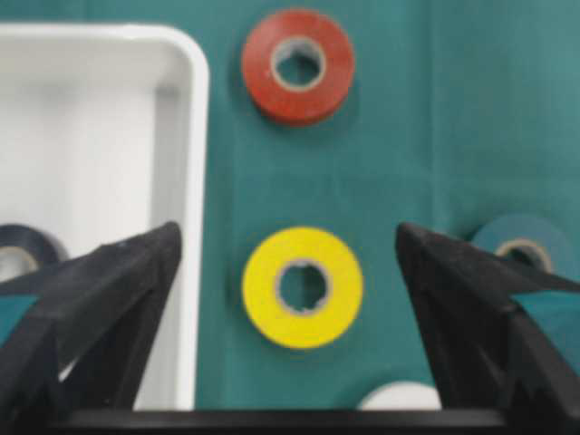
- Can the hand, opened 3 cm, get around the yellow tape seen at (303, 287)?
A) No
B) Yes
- A) No
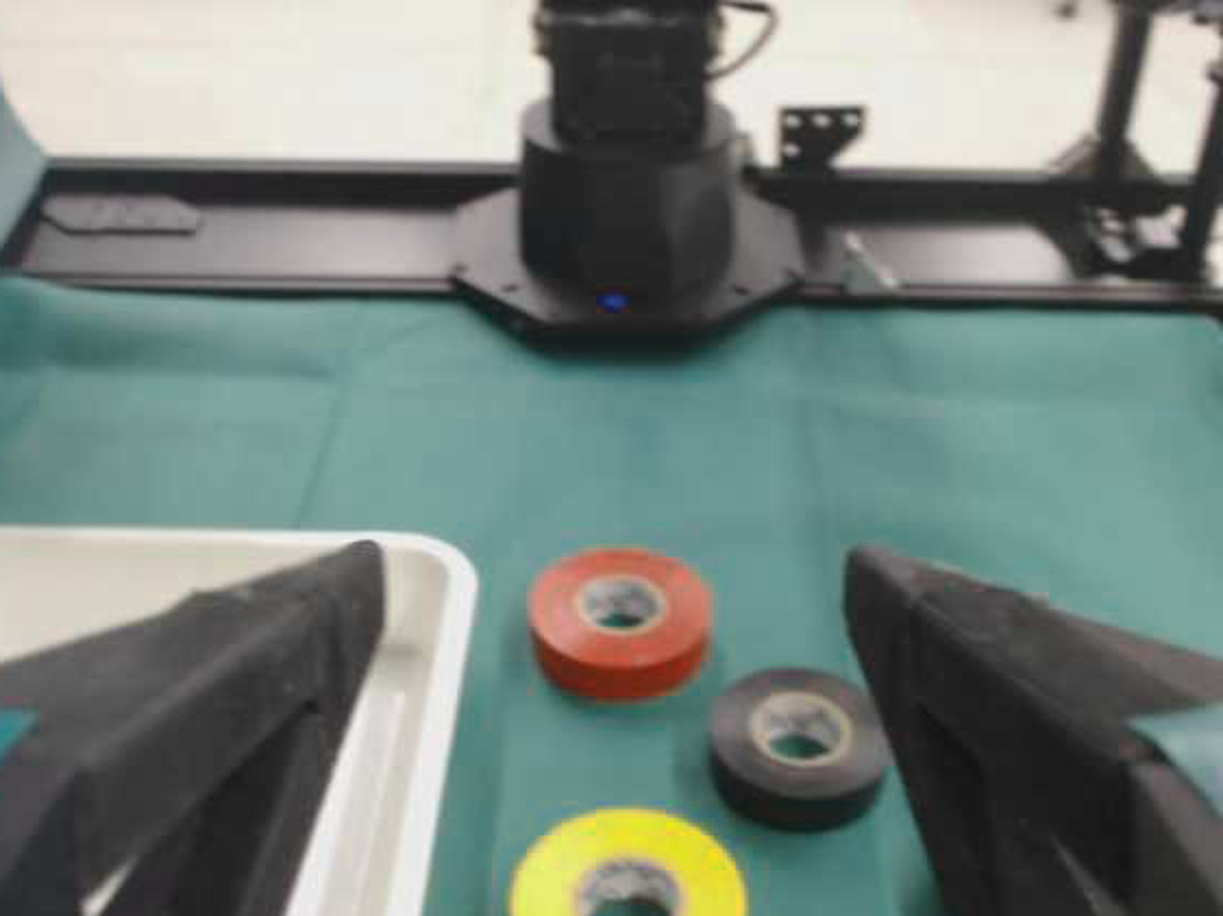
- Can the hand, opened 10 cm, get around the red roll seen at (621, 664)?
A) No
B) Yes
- B) Yes
